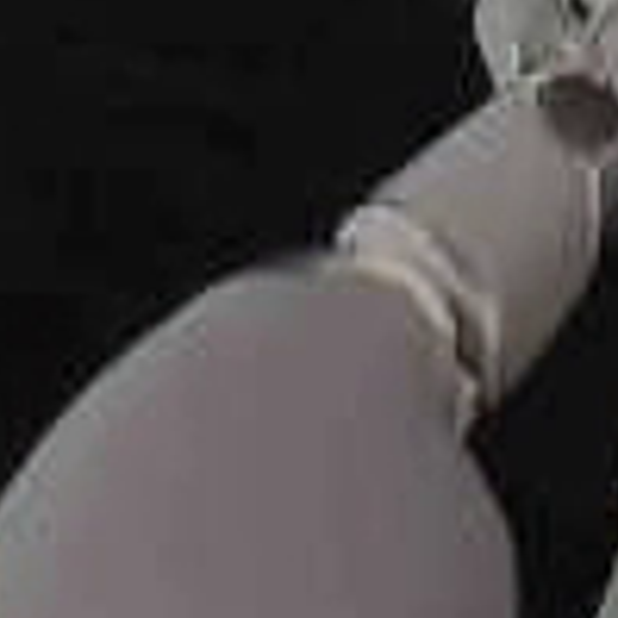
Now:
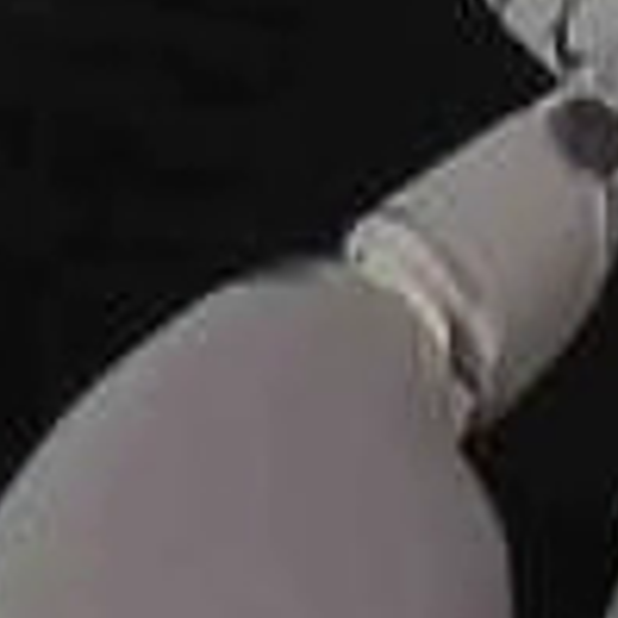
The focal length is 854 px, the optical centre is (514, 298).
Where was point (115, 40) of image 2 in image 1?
[164, 96]
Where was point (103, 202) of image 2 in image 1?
[153, 261]
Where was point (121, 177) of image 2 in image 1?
[171, 235]
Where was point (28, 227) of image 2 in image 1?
[78, 286]
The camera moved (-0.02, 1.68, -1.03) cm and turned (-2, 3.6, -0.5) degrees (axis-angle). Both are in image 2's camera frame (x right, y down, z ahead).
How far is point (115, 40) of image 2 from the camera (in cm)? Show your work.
In image 1: (164, 96)
Lens distortion: too large to triangulate
Depth ≈ 97.1 cm
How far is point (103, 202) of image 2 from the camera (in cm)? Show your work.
In image 1: (153, 261)
Lens distortion: too large to triangulate
Depth ≈ 86.5 cm
